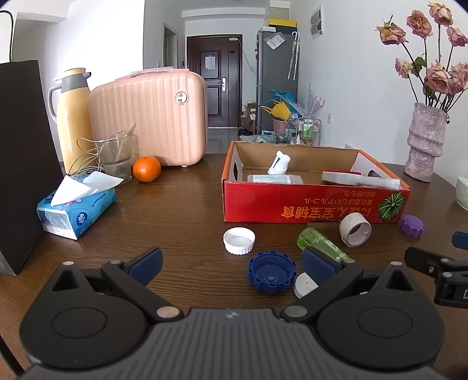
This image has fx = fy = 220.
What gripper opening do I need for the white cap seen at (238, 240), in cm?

Around 4.1 centimetres across.

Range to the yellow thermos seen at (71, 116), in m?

Maybe 0.453 metres.

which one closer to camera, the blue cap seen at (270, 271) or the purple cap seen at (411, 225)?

It looks like the blue cap is nearer.

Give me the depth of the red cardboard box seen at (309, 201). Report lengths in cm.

Estimated at 30.8 centimetres.

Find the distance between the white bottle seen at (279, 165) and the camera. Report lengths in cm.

Looks like 33.8 centimetres.

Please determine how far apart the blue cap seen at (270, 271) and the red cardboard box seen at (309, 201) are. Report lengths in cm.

My estimate is 12.4 centimetres.

